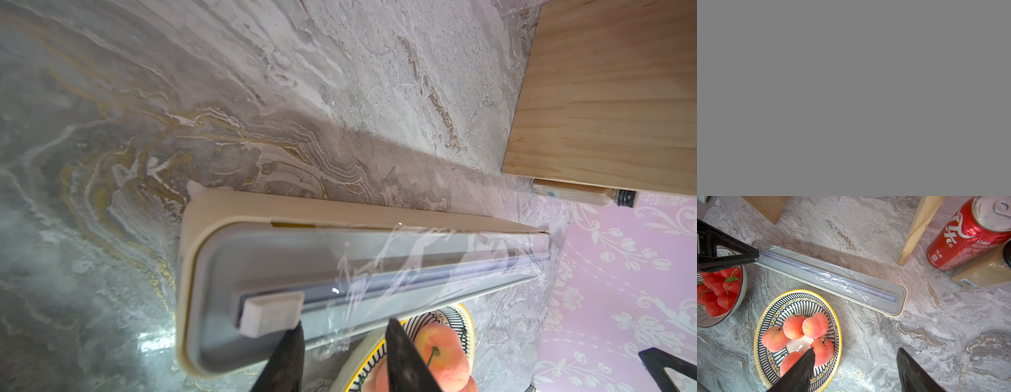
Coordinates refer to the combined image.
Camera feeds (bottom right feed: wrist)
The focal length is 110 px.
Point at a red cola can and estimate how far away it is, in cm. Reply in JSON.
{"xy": [969, 233], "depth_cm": 13.5}
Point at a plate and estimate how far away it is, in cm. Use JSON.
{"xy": [838, 331], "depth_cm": 22.0}
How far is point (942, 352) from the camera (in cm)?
20.9
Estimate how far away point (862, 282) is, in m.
0.193
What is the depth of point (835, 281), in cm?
20.3
